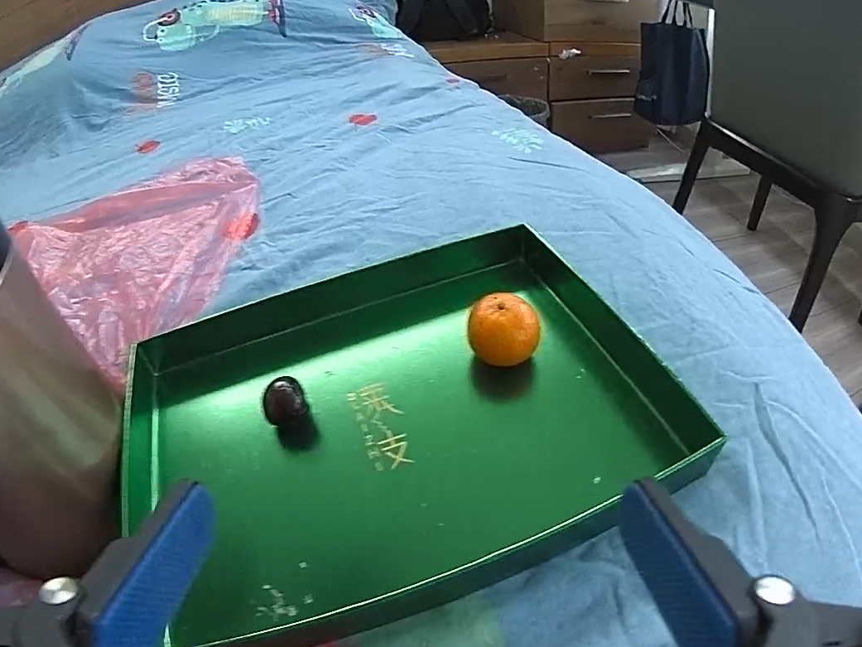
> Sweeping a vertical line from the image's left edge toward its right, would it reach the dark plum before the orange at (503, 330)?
yes
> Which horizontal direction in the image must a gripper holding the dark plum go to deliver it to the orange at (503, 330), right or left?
right
